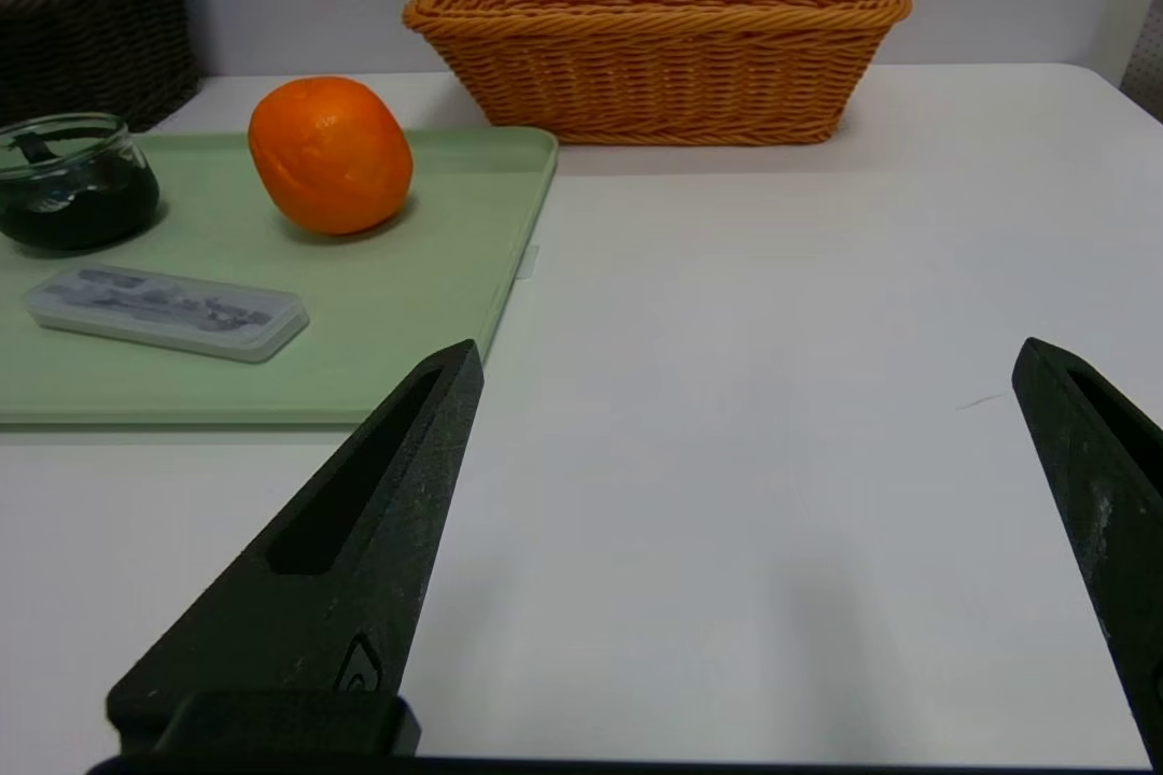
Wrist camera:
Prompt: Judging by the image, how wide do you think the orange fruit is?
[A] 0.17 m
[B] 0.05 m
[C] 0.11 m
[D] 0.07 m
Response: [D] 0.07 m

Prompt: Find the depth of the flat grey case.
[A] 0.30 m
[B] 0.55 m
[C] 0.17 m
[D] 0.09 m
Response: [A] 0.30 m

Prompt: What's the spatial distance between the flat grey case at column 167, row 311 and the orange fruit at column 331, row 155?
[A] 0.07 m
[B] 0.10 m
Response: [B] 0.10 m

